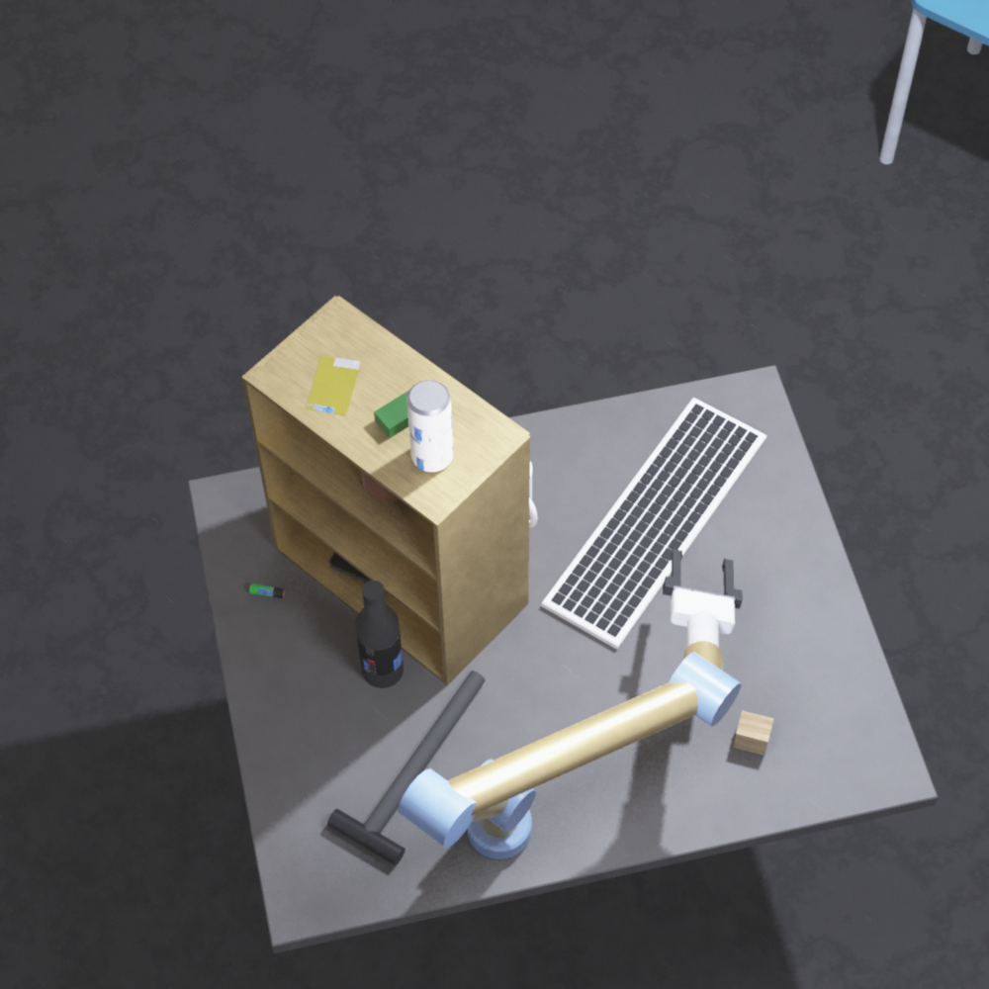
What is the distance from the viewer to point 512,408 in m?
3.949

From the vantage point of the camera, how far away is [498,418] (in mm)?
2636

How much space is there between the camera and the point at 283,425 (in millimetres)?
2808

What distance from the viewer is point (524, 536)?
9.242 ft

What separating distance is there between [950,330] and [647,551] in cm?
128.5

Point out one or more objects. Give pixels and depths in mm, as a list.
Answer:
- bottle (379, 638): 2802 mm
- keyboard (654, 522): 3047 mm

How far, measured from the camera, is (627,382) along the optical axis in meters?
3.980

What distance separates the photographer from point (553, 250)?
4.155 m

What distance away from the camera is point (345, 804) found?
282.9 cm

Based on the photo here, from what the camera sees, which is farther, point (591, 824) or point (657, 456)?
point (657, 456)

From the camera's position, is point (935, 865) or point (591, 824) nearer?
point (591, 824)

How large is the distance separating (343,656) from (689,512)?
559mm

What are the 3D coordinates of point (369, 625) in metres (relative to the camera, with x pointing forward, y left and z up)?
(2.790, 0.170, -0.178)

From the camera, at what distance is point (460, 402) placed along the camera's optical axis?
2.651 meters

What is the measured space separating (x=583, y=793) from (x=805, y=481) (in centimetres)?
61.8

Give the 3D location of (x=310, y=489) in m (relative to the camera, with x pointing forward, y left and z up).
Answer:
(2.924, 0.263, 0.008)

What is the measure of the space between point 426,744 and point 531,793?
217mm

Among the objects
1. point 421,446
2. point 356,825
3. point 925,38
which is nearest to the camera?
point 421,446
